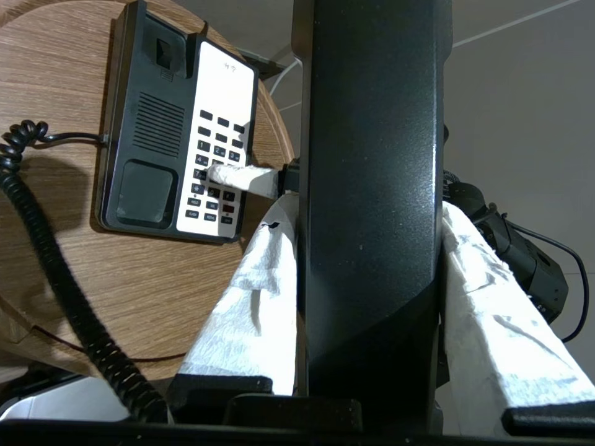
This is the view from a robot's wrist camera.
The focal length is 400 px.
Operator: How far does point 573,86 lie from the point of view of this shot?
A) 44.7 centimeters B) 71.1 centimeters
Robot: B
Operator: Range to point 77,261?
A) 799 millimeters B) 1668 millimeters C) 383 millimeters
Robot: C
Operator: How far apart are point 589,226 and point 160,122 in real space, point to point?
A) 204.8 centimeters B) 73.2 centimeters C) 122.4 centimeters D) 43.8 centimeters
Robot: B
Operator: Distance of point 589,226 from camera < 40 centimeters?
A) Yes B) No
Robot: B
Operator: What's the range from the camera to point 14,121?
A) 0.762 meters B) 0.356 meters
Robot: B
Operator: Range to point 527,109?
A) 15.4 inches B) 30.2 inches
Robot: B
